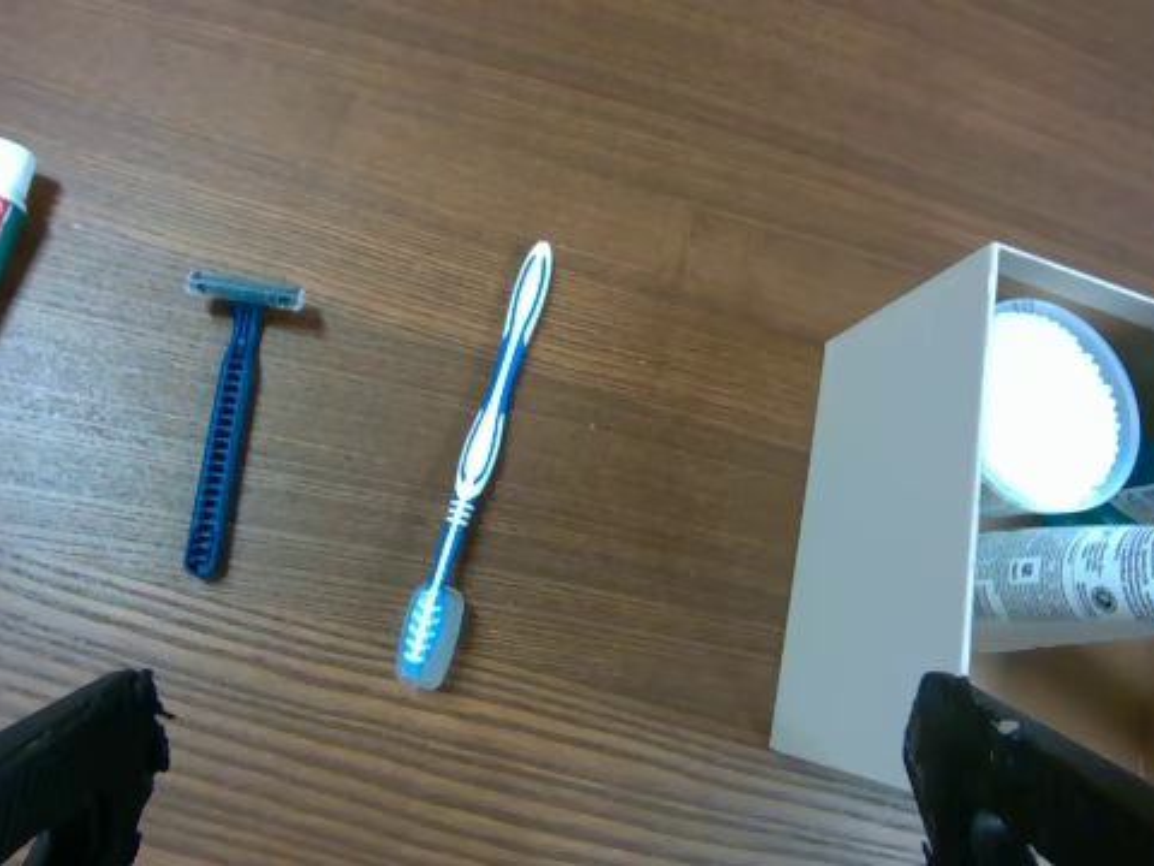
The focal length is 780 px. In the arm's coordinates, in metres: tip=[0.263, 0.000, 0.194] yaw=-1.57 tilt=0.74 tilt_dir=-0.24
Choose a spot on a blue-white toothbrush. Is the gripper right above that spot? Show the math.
Blue-white toothbrush: pixel (431, 626)
Going straight down, the gripper lands at: (421, 664)
Error right in the image ≈ 0.003 m
Error up in the image ≈ 0.013 m
Image right, in the arm's axes = (cos(yaw), sin(yaw)) = (cos(-1.57), sin(-1.57)) = (0.001, -1.000)
Image up, in the arm's axes = (-sin(yaw), cos(yaw)) = (1.000, 0.001)
Move = error right * image right + error up * image up = 0.003 * (0.001, -1.000) + 0.013 * (1.000, 0.001) = (0.013, -0.003) m
New position = tip + move = (0.263, 0.000) + (0.013, -0.003) = (0.276, -0.003) m
Length of the move = sqrt(0.013^2 + (-0.003)^2) = 0.013 m
Lined up (within 0.02 m)? 0.013 < 0.02, so yes
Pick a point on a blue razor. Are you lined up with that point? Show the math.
Blue razor: pixel (256, 297)
Going straight down, the gripper lands at: (421, 664)
Error right in the image ≈ -0.068 m
Error up in the image ≈ 0.133 m
Image right, in the arm's axes = (cos(yaw), sin(yaw)) = (cos(-1.57), sin(-1.57)) = (0.001, -1.000)
Image up, in the arm's axes = (-sin(yaw), cos(yaw)) = (1.000, 0.001)
Move = error right * image right + error up * image up = -0.068 * (0.001, -1.000) + 0.133 * (1.000, 0.001) = (0.133, 0.068) m
New position = tip + move = (0.263, 0.000) + (0.133, 0.068) = (0.396, 0.068) m
Length of the move = sqrt(0.133^2 + 0.068^2) = 0.149 m
Lined up (within 0.02 m)? 0.149 >= 0.02, so no
